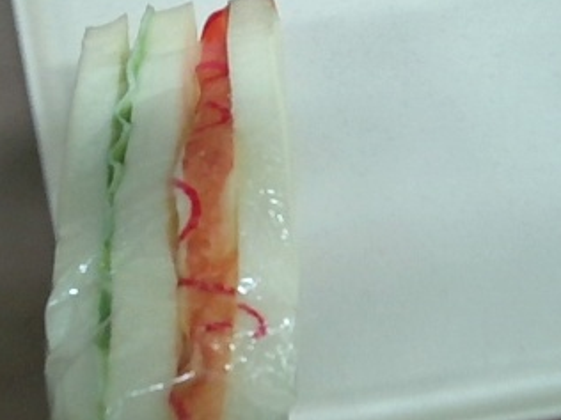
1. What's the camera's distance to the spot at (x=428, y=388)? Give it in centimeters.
That's 28.1 centimeters.
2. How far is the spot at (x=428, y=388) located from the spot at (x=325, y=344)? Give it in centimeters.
roughly 4.6 centimeters
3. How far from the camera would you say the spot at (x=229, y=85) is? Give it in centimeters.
14.0 centimeters or so.
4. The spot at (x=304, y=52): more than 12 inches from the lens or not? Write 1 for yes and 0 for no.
0
